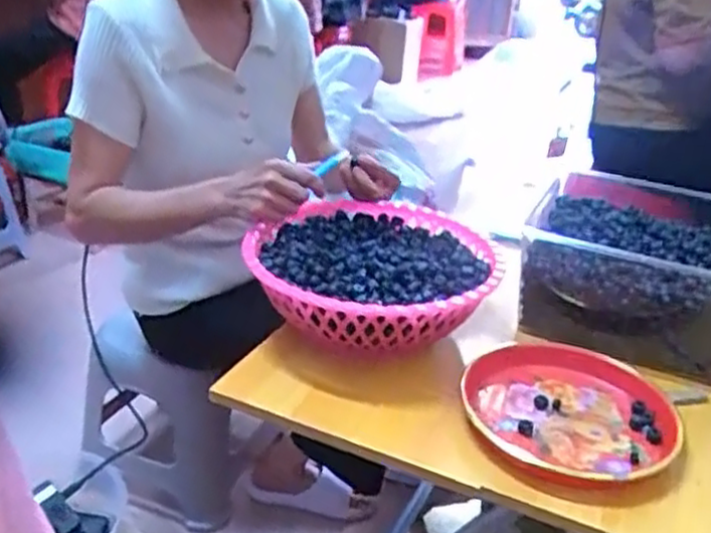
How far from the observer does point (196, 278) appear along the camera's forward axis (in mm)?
1066

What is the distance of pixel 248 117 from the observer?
3.361ft

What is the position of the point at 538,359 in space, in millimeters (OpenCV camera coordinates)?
(214, 109, 839)

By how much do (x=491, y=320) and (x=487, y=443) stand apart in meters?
0.32

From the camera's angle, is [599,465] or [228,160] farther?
[228,160]

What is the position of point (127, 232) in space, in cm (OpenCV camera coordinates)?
(-29.4, -4.3, 93.8)

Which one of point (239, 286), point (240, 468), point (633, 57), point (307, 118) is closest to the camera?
point (239, 286)

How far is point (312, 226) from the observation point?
38.09 inches

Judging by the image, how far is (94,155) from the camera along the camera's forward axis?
0.92m

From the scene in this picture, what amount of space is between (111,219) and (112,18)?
0.25 metres

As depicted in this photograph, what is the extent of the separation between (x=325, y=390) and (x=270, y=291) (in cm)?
12.4

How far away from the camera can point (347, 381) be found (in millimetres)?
791

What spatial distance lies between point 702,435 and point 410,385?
326 millimetres

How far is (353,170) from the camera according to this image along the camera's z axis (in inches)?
35.56

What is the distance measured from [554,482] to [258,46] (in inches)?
26.76

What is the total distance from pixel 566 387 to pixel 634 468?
0.15 m

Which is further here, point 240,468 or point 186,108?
point 240,468

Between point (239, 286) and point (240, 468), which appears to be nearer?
point (239, 286)

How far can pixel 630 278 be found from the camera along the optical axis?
845 mm

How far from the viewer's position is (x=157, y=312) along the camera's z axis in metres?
1.07

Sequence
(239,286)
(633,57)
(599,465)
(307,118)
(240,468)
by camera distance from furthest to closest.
1. (633,57)
2. (240,468)
3. (307,118)
4. (239,286)
5. (599,465)

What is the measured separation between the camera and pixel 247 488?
4.288 ft

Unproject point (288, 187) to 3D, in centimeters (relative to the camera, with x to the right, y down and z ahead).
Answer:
(-8.0, -9.4, 86.3)
